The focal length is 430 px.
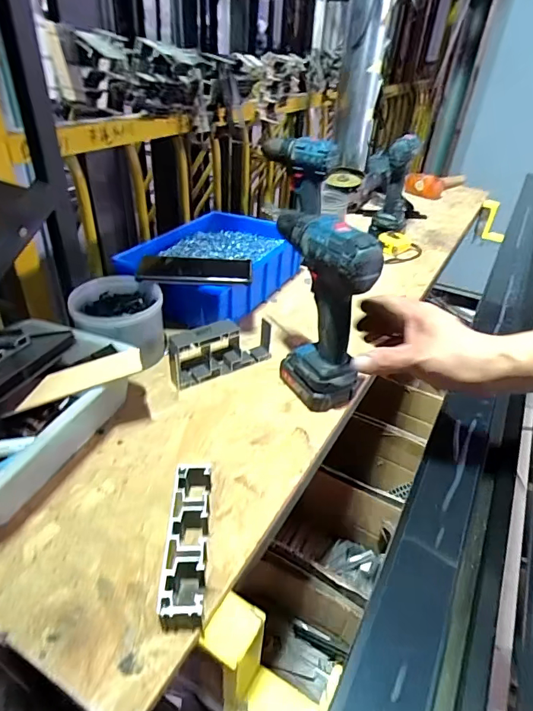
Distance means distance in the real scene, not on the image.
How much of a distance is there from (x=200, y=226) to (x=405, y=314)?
20.83 inches

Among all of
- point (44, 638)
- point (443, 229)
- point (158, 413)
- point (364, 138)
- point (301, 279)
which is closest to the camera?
point (44, 638)

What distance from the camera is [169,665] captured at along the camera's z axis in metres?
0.31

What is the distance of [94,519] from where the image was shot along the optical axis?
0.40 meters

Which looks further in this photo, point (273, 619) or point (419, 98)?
point (419, 98)

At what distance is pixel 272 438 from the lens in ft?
1.61

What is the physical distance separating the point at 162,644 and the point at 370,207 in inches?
47.40

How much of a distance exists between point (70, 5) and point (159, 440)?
0.81 m

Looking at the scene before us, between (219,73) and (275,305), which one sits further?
(219,73)

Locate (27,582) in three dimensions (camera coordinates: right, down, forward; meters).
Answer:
(-0.194, 0.185, 0.352)

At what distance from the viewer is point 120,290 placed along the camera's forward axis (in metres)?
0.62

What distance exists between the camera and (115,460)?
1.500 ft

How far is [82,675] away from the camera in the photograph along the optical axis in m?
0.30

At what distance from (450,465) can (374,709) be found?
245 mm

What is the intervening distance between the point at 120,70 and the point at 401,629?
2.680 ft

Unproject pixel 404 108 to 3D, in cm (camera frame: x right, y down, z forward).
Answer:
(68.9, -123.1, 216.2)

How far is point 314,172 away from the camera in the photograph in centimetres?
80.2

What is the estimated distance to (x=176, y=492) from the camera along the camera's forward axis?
0.40 metres

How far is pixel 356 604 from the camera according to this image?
0.77 metres

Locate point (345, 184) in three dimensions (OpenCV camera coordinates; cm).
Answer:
(20.7, -44.7, 113.2)

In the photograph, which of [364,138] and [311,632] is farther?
[364,138]

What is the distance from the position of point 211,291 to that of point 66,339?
208 millimetres

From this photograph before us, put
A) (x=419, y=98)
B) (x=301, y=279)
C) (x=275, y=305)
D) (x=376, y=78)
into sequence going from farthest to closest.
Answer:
(x=419, y=98)
(x=376, y=78)
(x=301, y=279)
(x=275, y=305)
